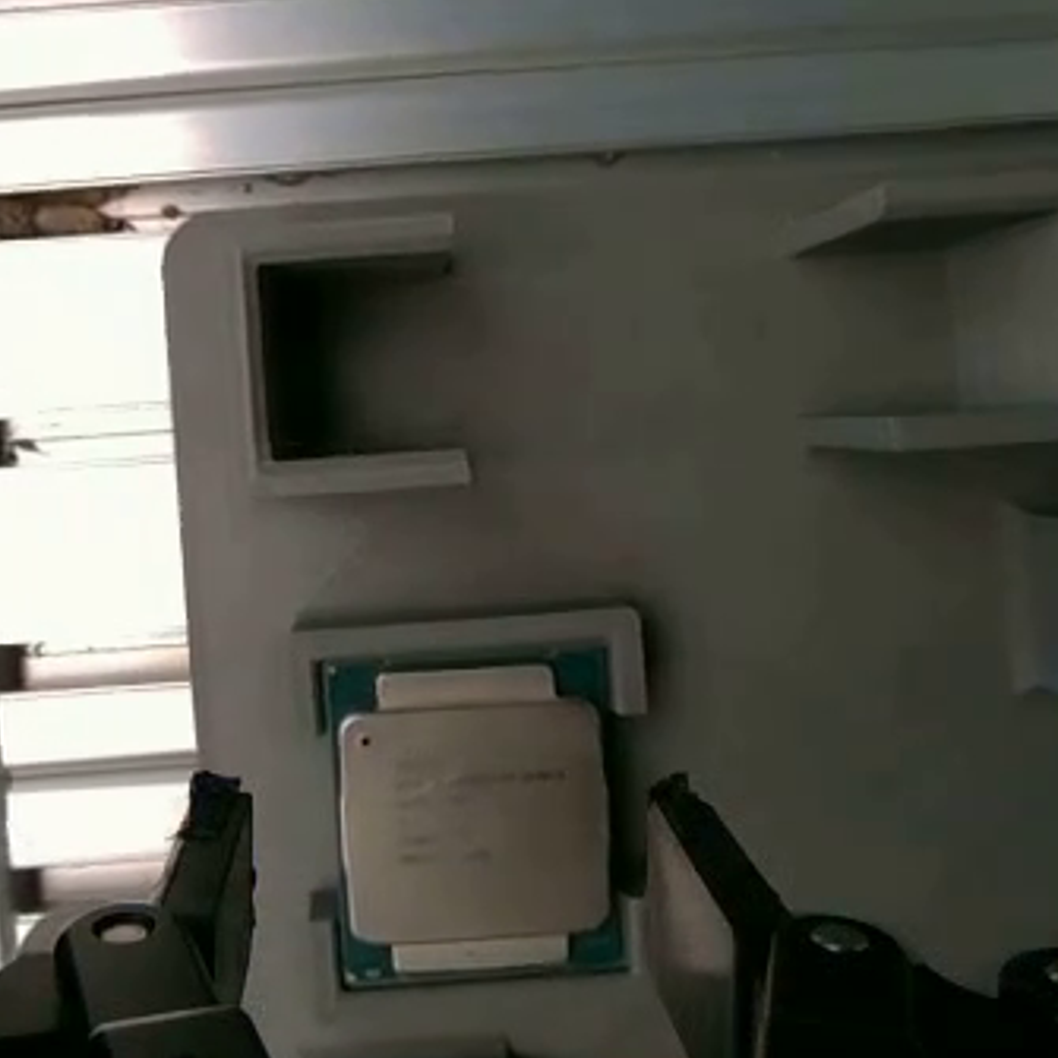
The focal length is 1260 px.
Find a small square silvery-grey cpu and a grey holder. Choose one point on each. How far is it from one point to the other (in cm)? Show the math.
Small square silvery-grey cpu: pixel (472, 803), depth ≈ 20.0 cm
Grey holder: pixel (993, 266), depth ≈ 20.0 cm
Offset in the image plane ≈ 12.0 cm
Depth offset = 20.0 − 20.0 = 0.0 cm
Total distance = √(offset in the image plane² + depth offset²) = √(12.0² + 0.0²) = 12.0 cm
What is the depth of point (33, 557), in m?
0.222
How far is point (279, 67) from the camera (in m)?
0.221
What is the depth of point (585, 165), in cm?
22.1
